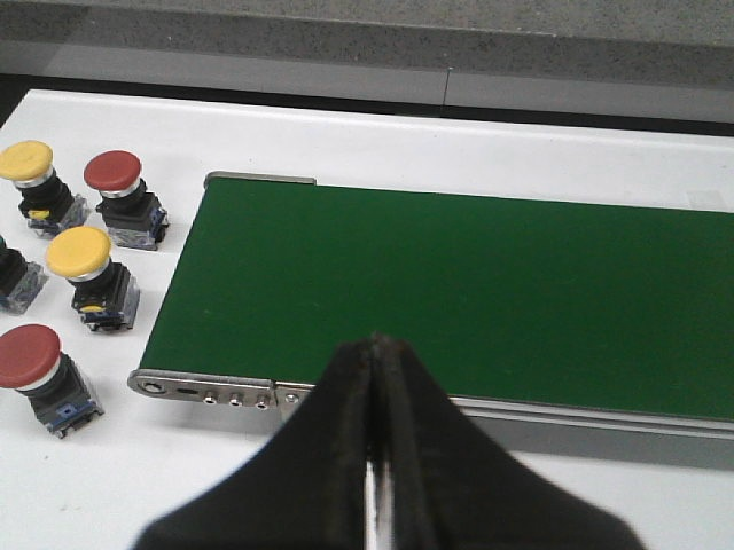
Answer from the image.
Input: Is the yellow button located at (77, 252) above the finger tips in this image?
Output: Yep.
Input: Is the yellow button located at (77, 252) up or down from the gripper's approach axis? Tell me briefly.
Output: You'd move down.
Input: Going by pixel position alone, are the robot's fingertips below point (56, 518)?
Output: Nope.
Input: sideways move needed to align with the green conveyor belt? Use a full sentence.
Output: The arm's lateral step to align the jaws with the green conveyor belt is 0.124 m to the right.
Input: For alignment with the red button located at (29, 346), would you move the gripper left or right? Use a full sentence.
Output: In this image, the red button located at (29, 346) sits on the gripper's left.
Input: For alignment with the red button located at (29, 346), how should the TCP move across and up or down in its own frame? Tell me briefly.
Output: Move 0.182 m to the left and 0.086 m down.
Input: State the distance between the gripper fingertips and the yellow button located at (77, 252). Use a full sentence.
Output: Measured from the fingertips, the yellow button located at (77, 252) is 0.295 m away.
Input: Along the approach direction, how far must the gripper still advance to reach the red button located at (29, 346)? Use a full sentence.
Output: The red button located at (29, 346) lies ahead of the gripper tips, along the gripper axis, by 0.178 m.
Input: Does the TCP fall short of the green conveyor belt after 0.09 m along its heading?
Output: yep
